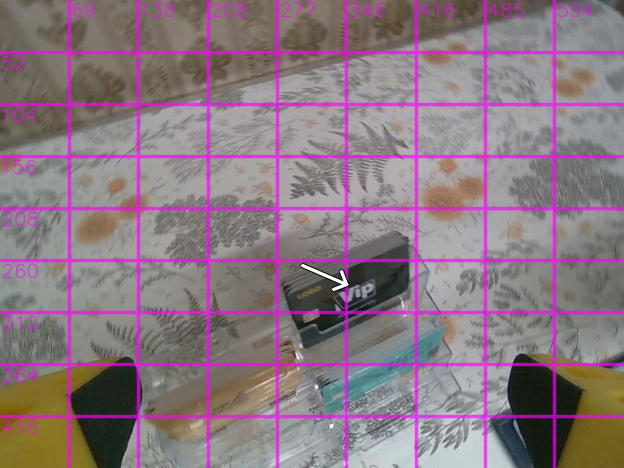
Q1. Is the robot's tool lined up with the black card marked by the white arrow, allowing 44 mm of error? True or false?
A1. false

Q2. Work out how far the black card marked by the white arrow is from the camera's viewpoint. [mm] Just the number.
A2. 243

